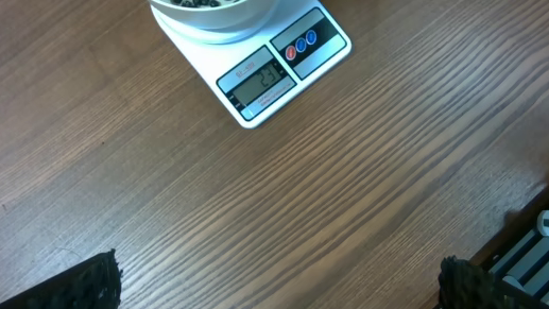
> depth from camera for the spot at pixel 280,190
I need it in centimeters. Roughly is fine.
36 cm
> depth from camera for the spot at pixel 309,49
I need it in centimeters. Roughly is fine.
37 cm
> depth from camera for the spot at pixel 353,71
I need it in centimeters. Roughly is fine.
38 cm
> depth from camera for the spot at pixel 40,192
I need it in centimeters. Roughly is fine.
37 cm
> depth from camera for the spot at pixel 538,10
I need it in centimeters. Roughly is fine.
39 cm
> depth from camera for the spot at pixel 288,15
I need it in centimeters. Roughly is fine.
37 cm
